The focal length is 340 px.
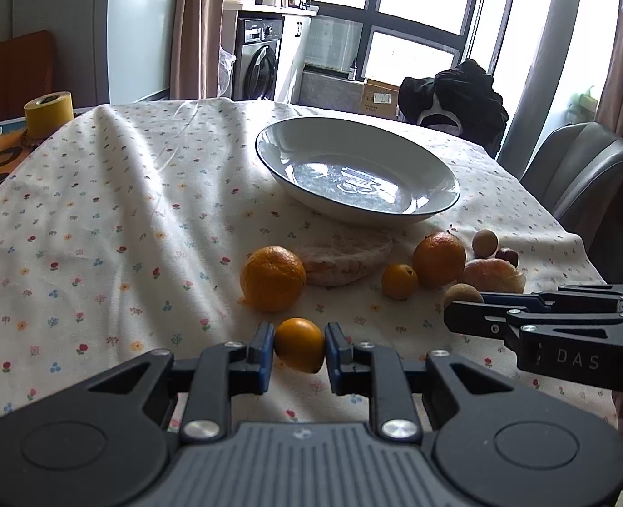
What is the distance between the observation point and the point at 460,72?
1095 mm

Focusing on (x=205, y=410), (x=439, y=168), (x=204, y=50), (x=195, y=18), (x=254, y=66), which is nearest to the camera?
(x=205, y=410)

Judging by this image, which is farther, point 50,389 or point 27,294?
point 27,294

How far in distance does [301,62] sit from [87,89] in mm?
2055

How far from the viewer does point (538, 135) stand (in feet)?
3.464

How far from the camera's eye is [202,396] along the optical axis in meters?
0.070

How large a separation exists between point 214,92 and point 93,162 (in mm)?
1066

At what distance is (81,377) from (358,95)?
2.745 m

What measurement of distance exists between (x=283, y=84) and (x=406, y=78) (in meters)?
1.299

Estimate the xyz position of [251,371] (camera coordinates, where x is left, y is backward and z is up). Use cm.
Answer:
(1.8, -9.5, -3.5)

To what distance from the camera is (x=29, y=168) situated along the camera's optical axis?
26.4 cm

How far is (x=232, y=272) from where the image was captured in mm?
224

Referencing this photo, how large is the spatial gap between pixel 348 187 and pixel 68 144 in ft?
1.111

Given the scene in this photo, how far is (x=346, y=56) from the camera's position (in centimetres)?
250.4

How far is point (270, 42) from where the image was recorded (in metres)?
1.679

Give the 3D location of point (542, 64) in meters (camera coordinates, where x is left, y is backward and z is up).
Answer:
(-0.895, -0.916, 0.716)

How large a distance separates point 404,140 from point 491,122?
945 mm

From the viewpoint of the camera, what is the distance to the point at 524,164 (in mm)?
1143

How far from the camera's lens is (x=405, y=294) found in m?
0.225

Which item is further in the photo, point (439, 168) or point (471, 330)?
point (439, 168)

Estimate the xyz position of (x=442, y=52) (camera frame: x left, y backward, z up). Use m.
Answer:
(-1.084, -2.251, 1.633)

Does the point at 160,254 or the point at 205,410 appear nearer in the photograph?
the point at 205,410

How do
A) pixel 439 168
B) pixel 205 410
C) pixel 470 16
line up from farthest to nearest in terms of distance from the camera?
pixel 470 16, pixel 439 168, pixel 205 410
